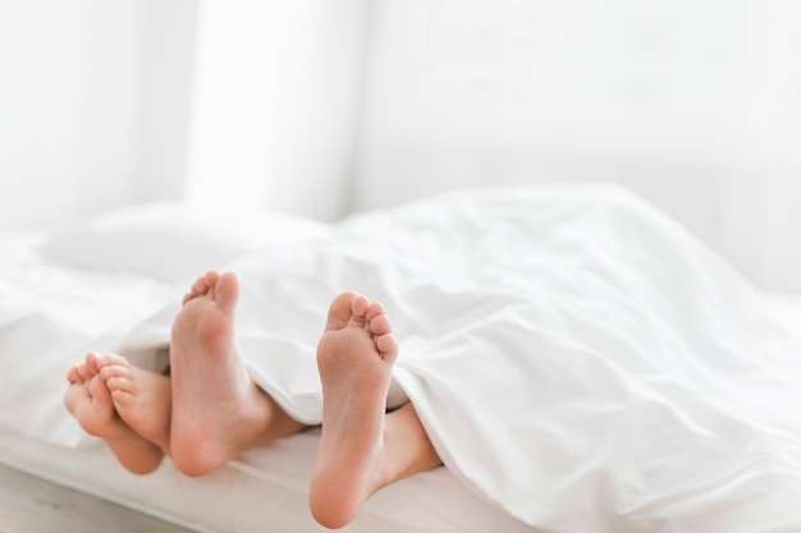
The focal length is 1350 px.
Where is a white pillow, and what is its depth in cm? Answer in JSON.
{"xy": [173, 238], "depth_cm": 287.5}
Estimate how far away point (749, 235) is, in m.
3.696
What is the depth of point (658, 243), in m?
2.522
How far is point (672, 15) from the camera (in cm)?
378.1
